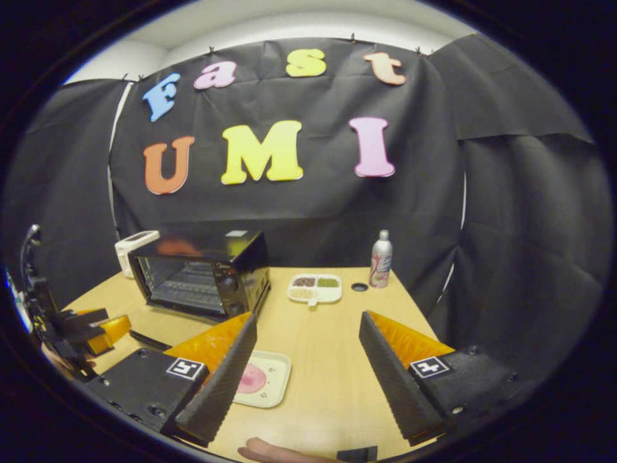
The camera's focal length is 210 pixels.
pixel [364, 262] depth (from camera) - 847mm.
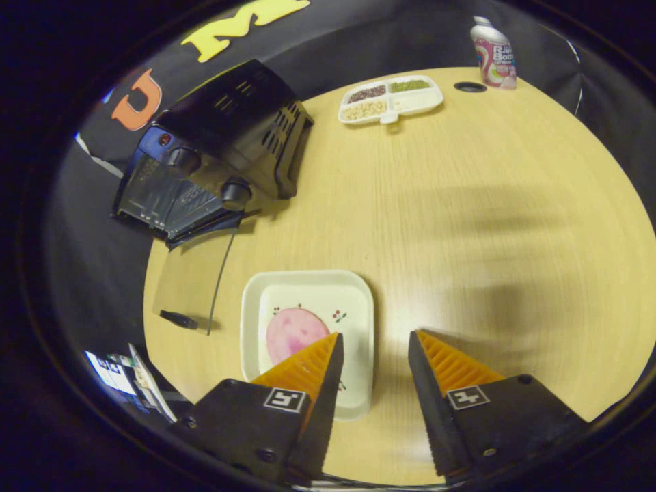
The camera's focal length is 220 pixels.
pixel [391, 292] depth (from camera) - 165mm.
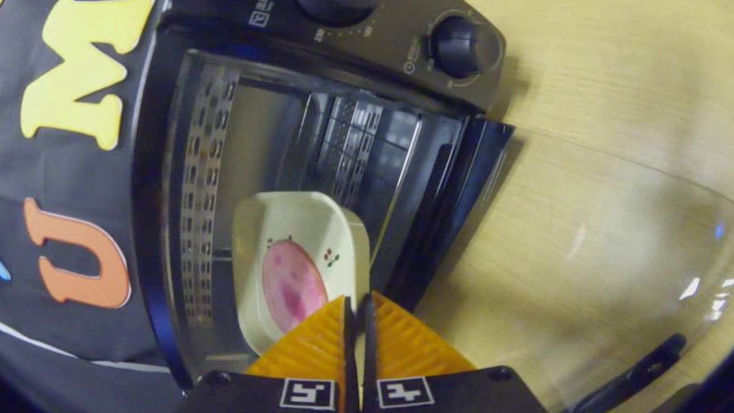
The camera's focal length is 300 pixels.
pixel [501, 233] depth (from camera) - 185mm.
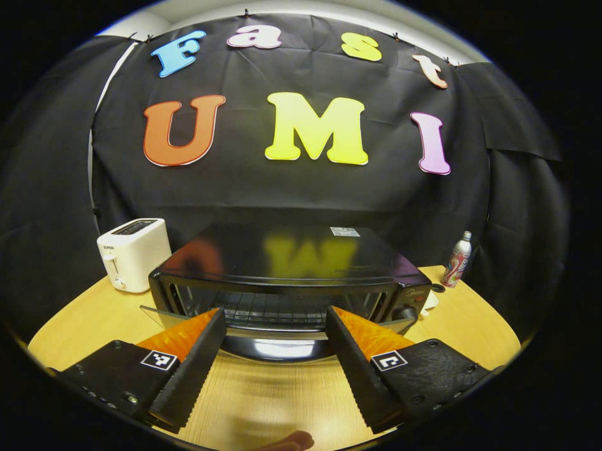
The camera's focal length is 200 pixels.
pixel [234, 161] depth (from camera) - 544mm.
